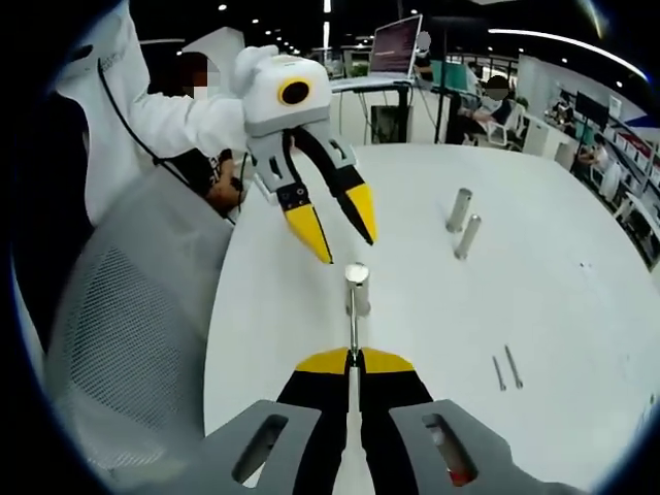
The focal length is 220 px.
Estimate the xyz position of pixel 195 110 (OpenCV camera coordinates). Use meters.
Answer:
(-0.195, -0.186, 0.190)

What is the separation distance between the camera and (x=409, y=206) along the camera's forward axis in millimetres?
330

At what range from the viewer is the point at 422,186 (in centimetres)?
37.2

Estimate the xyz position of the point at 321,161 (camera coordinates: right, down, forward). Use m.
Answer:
(-0.020, -0.081, 0.184)

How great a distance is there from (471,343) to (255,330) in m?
0.223

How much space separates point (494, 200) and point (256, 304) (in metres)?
0.435

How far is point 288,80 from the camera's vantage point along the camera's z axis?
11.9cm

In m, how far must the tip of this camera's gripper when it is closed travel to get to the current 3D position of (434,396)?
0.103

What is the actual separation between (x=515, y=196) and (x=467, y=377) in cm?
39.7

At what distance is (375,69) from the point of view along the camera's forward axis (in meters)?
0.607

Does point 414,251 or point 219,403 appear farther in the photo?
point 414,251

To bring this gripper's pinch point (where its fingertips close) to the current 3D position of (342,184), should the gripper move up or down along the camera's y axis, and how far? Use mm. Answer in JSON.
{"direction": "up", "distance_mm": 116}

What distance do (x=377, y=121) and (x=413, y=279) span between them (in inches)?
95.29

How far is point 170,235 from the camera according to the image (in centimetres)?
22.1

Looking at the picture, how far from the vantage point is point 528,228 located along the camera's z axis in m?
0.283

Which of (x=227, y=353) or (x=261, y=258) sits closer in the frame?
(x=227, y=353)

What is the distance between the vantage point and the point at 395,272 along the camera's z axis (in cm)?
24.5

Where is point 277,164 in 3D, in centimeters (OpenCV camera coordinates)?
(-5.5, -7.3, 16.5)

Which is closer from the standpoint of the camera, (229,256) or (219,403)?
(219,403)

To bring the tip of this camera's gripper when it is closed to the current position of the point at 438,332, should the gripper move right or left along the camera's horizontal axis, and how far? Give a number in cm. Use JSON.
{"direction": "right", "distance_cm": 9.0}

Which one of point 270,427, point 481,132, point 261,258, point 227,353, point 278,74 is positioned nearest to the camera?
point 270,427

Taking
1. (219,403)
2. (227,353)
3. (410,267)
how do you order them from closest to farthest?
1. (219,403)
2. (227,353)
3. (410,267)

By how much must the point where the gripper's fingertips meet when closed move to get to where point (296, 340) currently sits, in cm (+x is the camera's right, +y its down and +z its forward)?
(-5.0, 2.5, 7.2)

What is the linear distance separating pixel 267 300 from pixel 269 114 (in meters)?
0.188

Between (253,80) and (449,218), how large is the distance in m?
0.310

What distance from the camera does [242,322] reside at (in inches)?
8.34

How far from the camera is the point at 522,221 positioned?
0.296 metres
